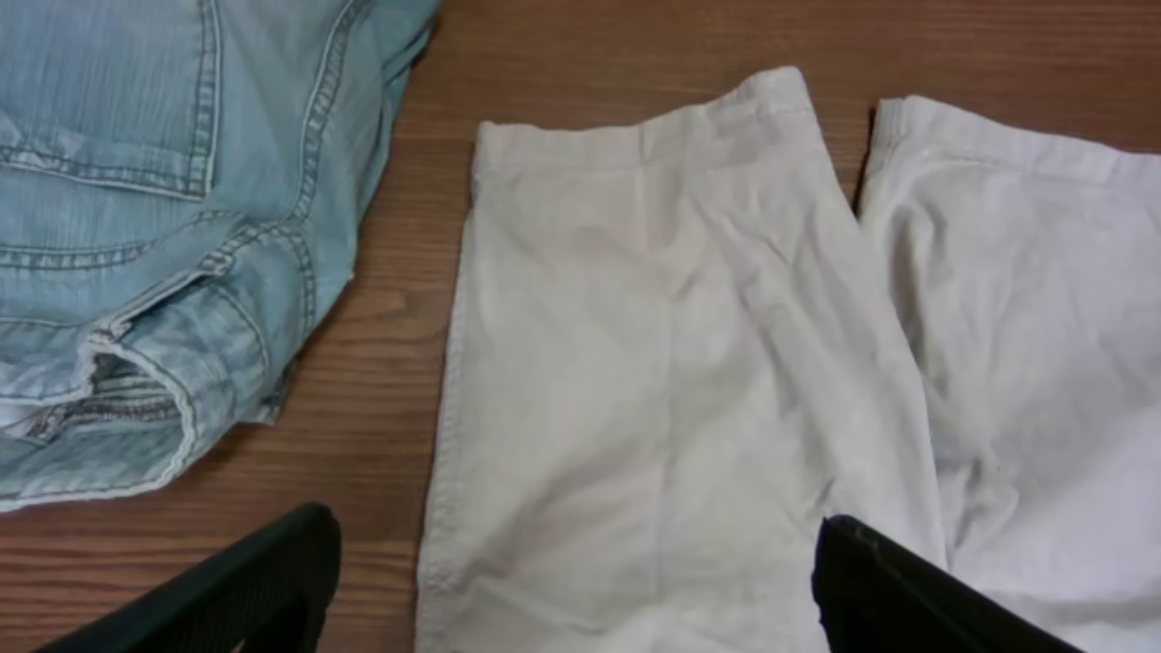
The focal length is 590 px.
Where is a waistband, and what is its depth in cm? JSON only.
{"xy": [771, 93], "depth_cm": 35.7}
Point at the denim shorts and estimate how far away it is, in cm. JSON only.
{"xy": [200, 109], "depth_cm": 27.1}
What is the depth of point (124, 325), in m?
0.189
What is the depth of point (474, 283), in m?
0.313
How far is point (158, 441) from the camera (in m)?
0.232
